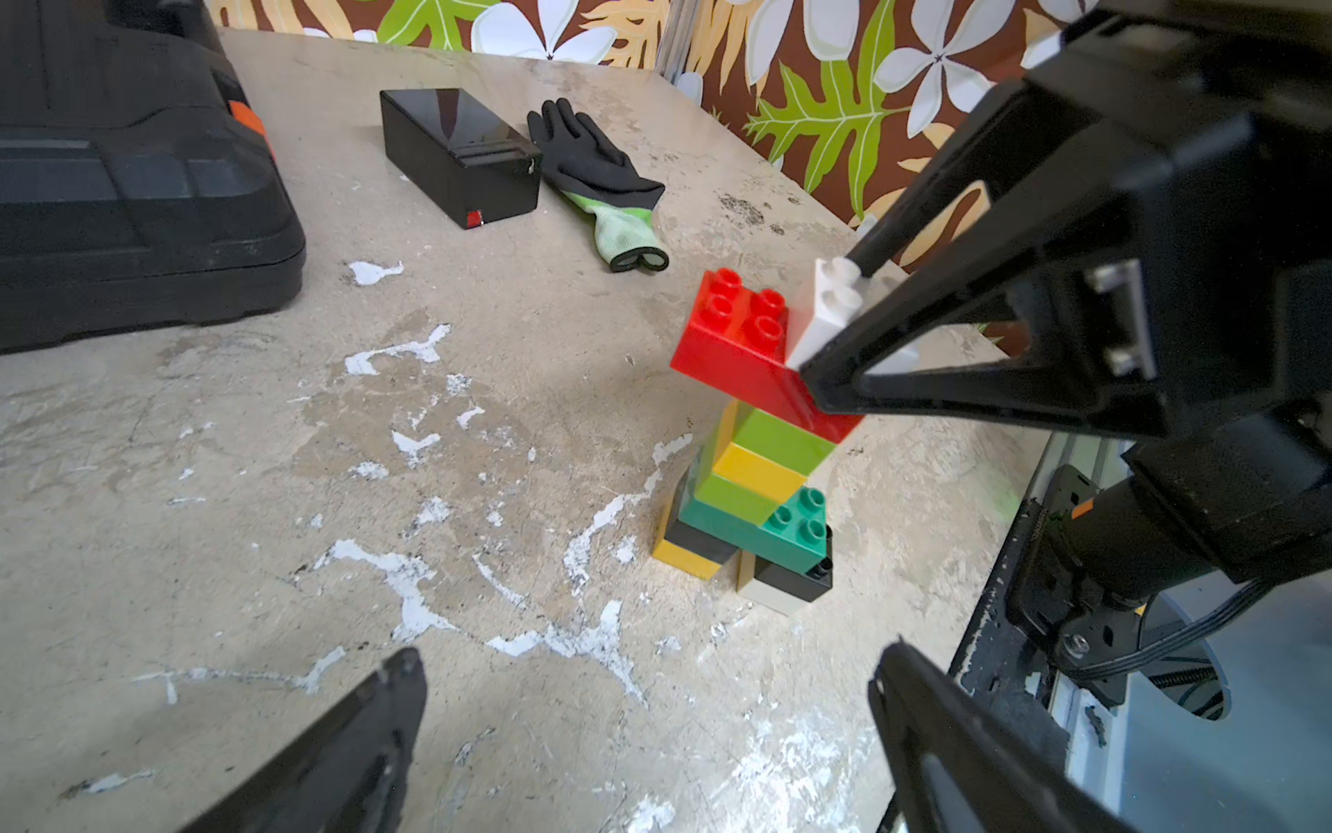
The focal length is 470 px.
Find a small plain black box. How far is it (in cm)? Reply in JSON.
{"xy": [469, 160], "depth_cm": 31.7}
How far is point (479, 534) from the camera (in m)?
0.217
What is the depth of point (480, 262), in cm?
32.9
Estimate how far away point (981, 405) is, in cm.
12.3
